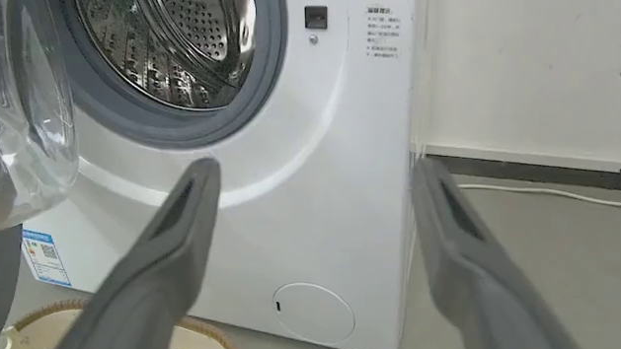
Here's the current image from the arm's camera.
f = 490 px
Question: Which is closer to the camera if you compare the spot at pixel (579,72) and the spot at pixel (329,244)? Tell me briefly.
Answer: The spot at pixel (329,244) is nearer the lens.

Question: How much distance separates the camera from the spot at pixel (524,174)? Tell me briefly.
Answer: It's about 1.048 metres away.

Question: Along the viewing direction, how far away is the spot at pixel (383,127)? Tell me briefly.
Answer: Its depth is about 0.481 metres.

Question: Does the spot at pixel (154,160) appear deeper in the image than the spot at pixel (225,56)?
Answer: no

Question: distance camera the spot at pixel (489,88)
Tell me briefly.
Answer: Around 0.977 metres.

